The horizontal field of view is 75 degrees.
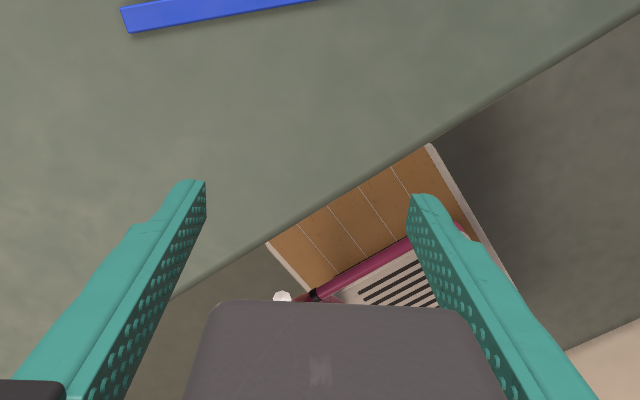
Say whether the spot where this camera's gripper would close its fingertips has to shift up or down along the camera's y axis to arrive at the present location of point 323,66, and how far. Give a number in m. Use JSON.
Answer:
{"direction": "up", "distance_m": 0.105}

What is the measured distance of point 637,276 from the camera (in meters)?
1.451

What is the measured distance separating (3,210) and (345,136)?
1.005ft

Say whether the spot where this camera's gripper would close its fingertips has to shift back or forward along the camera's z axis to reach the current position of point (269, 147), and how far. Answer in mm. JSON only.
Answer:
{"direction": "forward", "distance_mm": 182}

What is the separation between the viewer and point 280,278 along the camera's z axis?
4.542 ft

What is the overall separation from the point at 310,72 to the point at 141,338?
26.3 cm

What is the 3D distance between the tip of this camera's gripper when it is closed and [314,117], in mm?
185

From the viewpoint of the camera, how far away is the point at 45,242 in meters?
0.384

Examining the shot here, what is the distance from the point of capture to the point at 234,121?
0.339 meters

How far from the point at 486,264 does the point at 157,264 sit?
92 millimetres

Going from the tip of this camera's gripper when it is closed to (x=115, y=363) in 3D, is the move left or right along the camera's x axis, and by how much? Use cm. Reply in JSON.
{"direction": "left", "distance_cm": 3.6}

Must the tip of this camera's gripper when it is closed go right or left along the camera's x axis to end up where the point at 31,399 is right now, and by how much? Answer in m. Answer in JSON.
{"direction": "left", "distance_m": 0.042}

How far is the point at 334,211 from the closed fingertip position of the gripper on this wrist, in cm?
88.5

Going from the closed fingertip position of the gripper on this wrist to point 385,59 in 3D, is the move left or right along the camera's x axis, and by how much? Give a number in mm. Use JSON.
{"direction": "right", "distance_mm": 55}

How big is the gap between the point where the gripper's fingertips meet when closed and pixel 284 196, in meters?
0.206

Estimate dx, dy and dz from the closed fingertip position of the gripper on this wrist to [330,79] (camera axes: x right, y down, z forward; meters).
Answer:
(0.013, -0.096, 0.158)

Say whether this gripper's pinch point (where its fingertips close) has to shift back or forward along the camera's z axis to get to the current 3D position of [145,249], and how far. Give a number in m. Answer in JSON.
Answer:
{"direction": "back", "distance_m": 0.055}

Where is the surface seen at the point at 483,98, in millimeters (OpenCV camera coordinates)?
(133, -82, 339)

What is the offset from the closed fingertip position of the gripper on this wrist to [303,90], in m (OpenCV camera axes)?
(-0.008, -0.089, 0.161)

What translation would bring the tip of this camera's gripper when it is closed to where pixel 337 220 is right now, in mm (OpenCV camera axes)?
(49, 50, 897)
